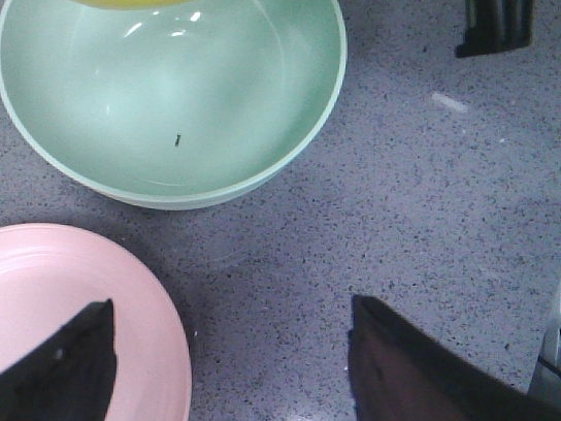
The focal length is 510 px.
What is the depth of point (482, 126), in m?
0.382
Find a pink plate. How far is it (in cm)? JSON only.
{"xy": [2, 289], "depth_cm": 32.5}
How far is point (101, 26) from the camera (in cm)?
35.3
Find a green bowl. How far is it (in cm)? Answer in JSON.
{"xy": [174, 106], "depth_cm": 36.4}
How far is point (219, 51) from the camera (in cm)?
37.2
